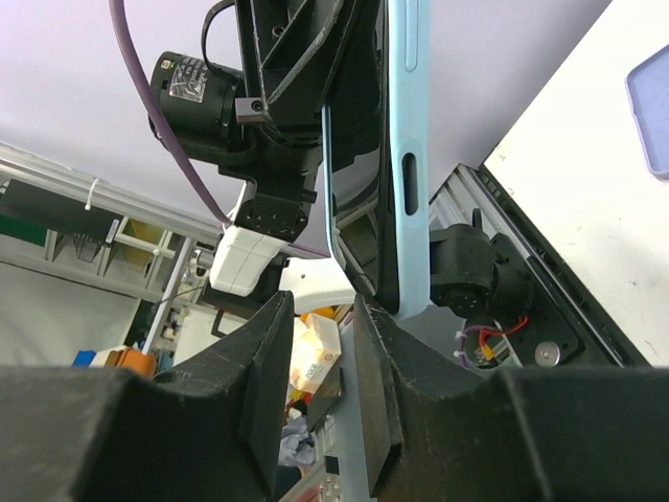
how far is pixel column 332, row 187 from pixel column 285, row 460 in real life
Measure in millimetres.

2394 millimetres

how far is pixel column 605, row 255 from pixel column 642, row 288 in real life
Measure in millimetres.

52 millimetres

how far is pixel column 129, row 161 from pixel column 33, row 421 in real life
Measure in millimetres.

690 millimetres

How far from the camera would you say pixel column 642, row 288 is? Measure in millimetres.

378 millimetres

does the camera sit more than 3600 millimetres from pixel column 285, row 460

no

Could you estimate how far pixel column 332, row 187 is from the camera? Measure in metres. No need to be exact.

0.18 metres

